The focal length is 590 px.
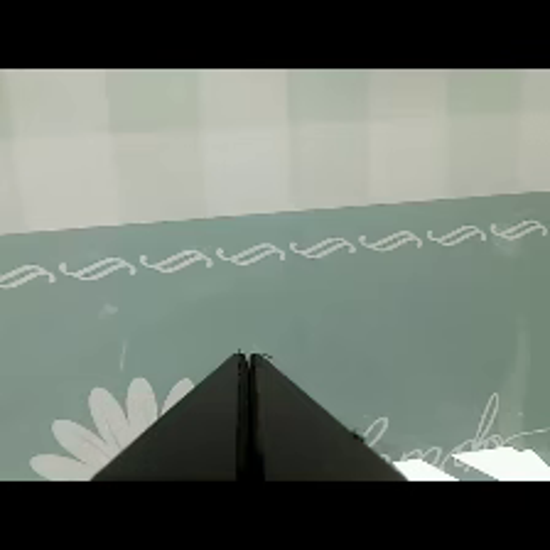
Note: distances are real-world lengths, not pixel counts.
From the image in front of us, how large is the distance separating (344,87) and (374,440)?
6.88 inches

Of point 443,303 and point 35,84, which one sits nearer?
point 35,84

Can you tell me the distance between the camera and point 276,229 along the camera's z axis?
0.892 feet

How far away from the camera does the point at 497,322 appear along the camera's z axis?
12.04 inches

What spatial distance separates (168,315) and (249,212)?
0.196 feet

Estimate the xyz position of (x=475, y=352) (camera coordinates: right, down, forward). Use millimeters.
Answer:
(114, 35, 306)

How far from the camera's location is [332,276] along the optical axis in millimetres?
282

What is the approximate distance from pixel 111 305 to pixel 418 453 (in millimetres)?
176

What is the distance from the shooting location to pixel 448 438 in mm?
312

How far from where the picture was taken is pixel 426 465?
31.2 centimetres

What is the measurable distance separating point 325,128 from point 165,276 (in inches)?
3.87

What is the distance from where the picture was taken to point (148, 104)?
0.818 feet

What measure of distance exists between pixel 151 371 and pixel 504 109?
0.689ft

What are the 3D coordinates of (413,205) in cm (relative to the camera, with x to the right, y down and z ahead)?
(7.6, -3.8, 28.4)

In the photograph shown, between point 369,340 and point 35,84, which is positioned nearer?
point 35,84

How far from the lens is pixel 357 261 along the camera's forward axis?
28.3cm

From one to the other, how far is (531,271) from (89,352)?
0.734 feet

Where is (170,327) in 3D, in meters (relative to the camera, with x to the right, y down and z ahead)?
(-0.039, 0.020, 0.270)

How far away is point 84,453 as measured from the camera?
0.895 feet

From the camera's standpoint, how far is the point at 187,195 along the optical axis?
26.0 centimetres
